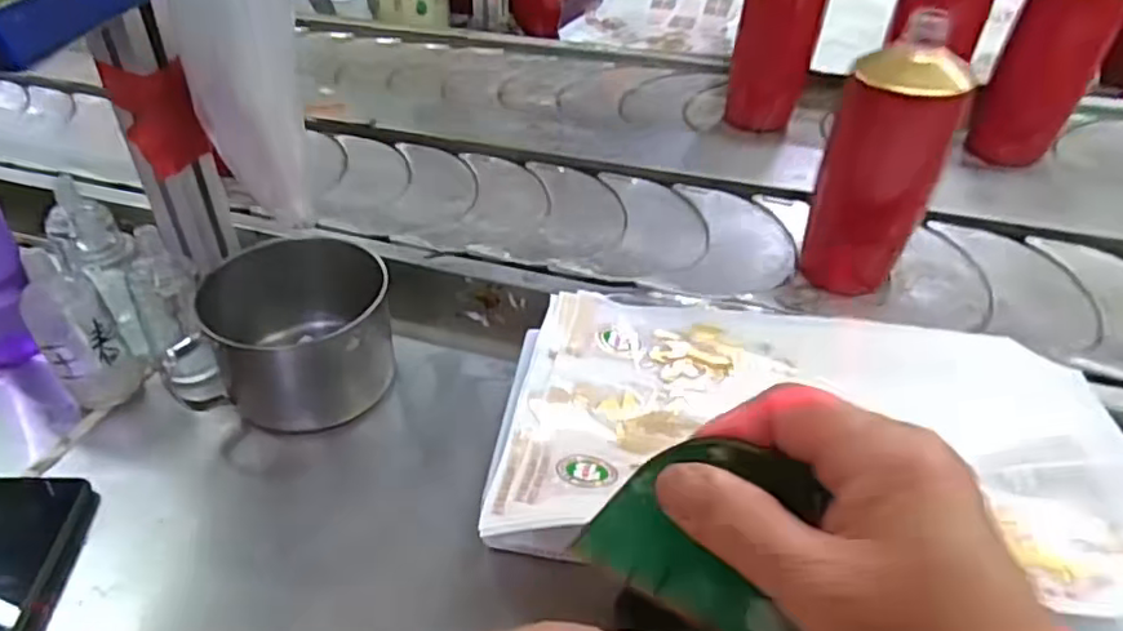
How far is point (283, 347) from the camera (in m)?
0.53
